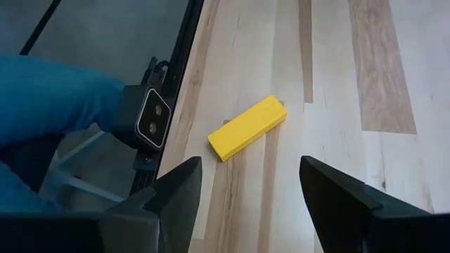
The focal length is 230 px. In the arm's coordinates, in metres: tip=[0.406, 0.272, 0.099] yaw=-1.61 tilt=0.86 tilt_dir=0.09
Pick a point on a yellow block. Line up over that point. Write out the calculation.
Yellow block: pixel (247, 128)
Where the gripper would land: (257, 203)
Gap right in the picture ≈ -0.004 m
Gap up in the picture ≈ 0.063 m
Picture right, in the arm's axes = (cos(yaw), sin(yaw)) = (cos(-1.61), sin(-1.61)) = (-0.039, -0.999)
Picture up, in the arm's axes = (-sin(yaw), cos(yaw)) = (0.999, -0.039)
Move = gap right × picture right + gap up × picture up = -0.004 × (-0.039, -0.999) + 0.063 × (0.999, -0.039) = (0.063, 0.002) m
Target = tip + move = (0.406, 0.272) + (0.063, 0.002) = (0.469, 0.274) m
Distance to move = √(0.063² + 0.002²) = 0.063 m
Lined up to begin with (within 0.02 m)? 0.063 ≥ 0.02, so no
